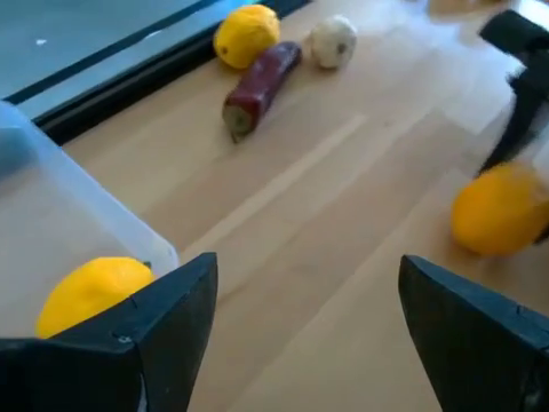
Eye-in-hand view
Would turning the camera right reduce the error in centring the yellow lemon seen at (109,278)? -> No.
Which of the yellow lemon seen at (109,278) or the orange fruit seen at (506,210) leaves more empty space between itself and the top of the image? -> The yellow lemon.
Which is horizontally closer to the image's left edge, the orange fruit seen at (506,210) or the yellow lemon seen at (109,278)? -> The yellow lemon.
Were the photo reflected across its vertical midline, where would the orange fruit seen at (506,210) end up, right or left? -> Left.
